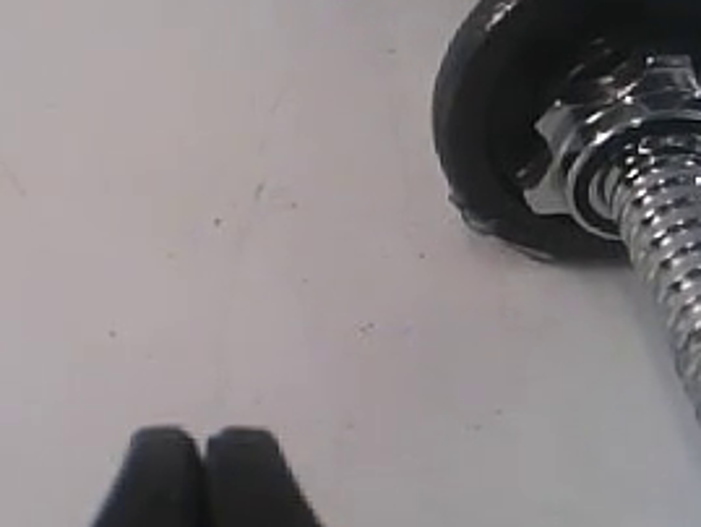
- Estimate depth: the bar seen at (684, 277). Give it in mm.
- 273 mm
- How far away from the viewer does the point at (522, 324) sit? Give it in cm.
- 32.1 cm
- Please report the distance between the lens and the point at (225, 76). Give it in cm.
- 36.6 cm
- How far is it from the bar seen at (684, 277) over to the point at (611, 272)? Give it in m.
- 0.065 m
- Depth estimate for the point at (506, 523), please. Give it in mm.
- 281 mm
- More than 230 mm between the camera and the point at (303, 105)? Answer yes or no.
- yes
